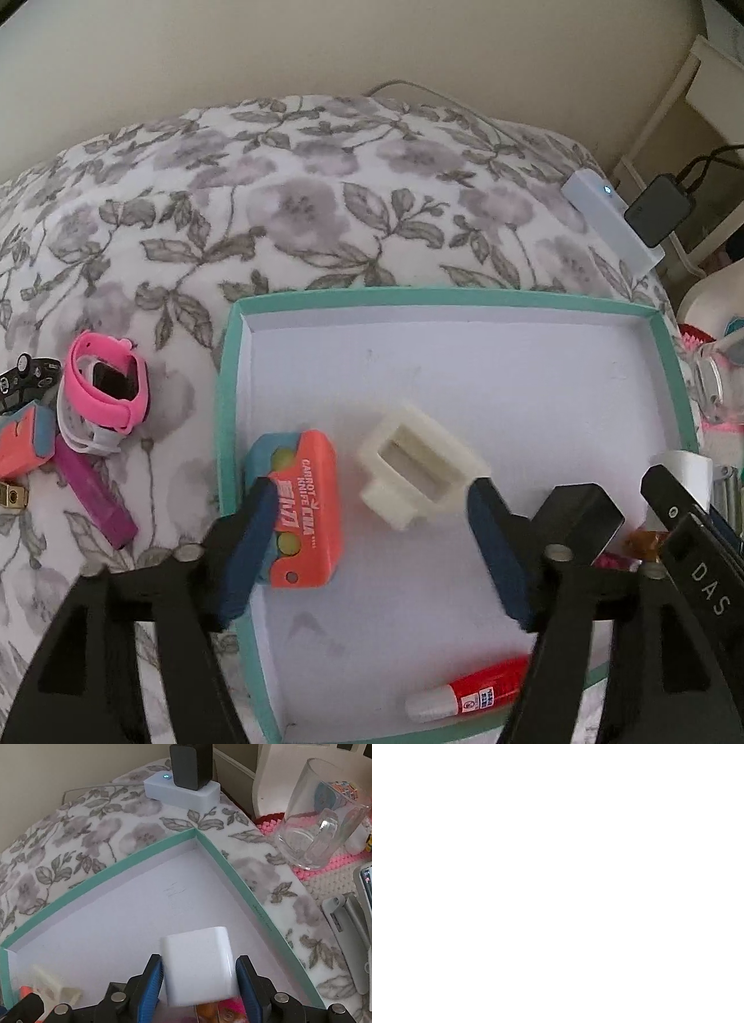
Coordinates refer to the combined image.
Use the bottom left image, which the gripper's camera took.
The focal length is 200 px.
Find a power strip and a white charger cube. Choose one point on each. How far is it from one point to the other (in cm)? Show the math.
Power strip: at (182, 791), depth ≈ 23.8 cm
White charger cube: at (197, 964), depth ≈ 10.6 cm
Difference across the image ≈ 19.0 cm
Depth difference = 23.8 - 10.6 = 13.2 cm
Distance = √(difference across the image² + depth difference²) = √(19.0² + 13.2²) = 23.1 cm
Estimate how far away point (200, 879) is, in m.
0.203
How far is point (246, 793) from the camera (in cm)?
33.4
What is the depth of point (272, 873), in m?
0.203
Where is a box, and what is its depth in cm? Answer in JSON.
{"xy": [226, 863], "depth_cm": 17.8}
